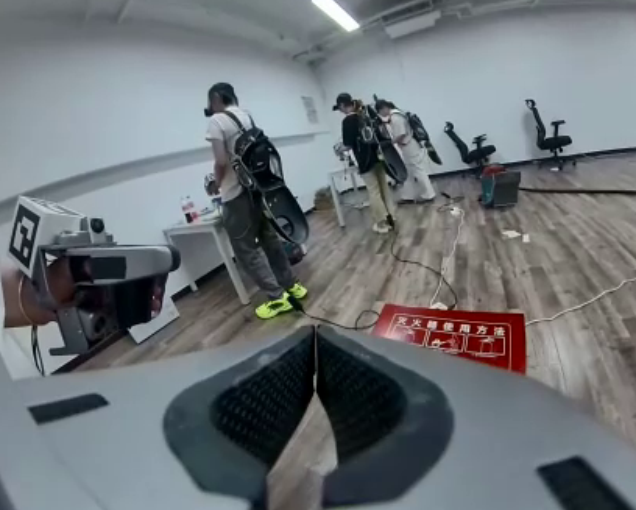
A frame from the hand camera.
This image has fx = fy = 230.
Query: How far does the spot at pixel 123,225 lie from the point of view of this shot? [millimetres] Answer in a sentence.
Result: Measured from the camera, the spot at pixel 123,225 is 1830 millimetres away.
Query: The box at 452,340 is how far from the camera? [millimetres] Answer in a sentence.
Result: The estimated depth of the box at 452,340 from the camera is 493 millimetres.
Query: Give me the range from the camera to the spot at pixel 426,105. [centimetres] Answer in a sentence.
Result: The spot at pixel 426,105 is at a depth of 350.9 centimetres.
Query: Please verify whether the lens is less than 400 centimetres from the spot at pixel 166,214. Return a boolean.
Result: True
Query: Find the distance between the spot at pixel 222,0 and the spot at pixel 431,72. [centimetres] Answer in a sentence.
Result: Taking depth into account, the spot at pixel 222,0 and the spot at pixel 431,72 are 355.2 centimetres apart.
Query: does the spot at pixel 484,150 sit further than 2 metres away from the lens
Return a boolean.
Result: True
